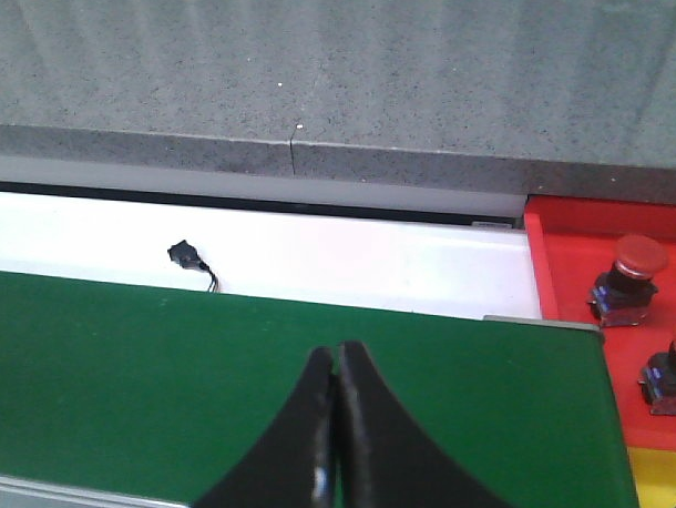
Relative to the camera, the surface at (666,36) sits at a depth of 64.8 cm.
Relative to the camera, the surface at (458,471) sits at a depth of 7.0 cm.
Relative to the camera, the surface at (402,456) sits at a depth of 7.3 cm.
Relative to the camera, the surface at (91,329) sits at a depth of 37.8 cm.
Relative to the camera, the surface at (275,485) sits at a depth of 6.7 cm.
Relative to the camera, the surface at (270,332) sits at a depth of 37.4 cm.
